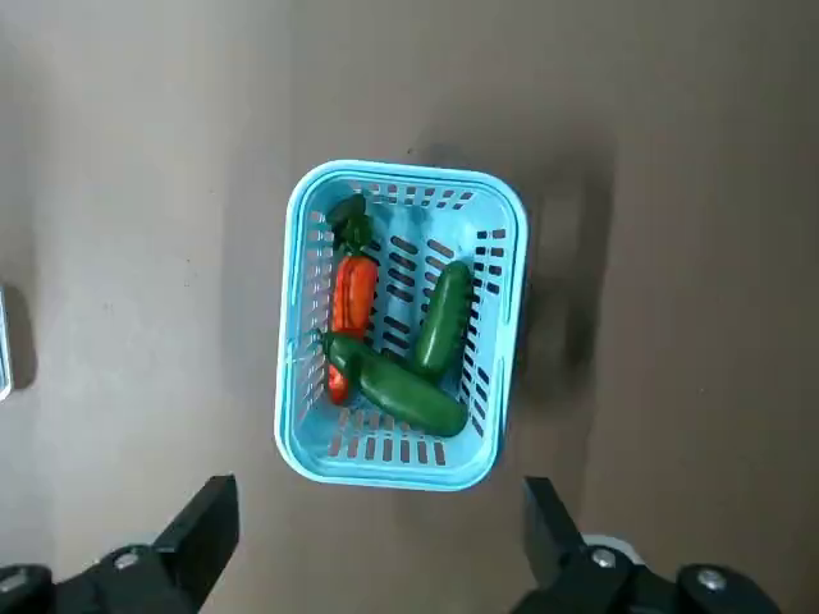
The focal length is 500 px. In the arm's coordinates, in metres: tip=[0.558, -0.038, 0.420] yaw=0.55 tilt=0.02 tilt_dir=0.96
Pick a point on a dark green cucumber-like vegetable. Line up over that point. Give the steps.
Dark green cucumber-like vegetable: pixel (399, 393)
Going straight down, the gripper lands at: (396, 318)
Offset right in the picture ~ 0.004 m
Offset up in the picture ~ -0.067 m
Picture right, in the arm's axes = (cos(yaw), sin(yaw)) = (cos(0.55), sin(0.55)) = (0.853, 0.523)
Picture up, in the arm's axes = (-sin(yaw), cos(yaw)) = (-0.523, 0.853)
Move = offset right * picture right + offset up * picture up = 0.004 * (0.853, 0.523) + (-0.067) * (-0.523, 0.853) = (0.038, -0.055) m
New position = tip + move = (0.558, -0.038) + (0.038, -0.055) = (0.596, -0.093) m
Distance to move = sqrt(0.038**2 + (-0.055)**2) = 0.067 m
Lined up to begin with (within 0.02 m)? 0.067 >= 0.02, so no
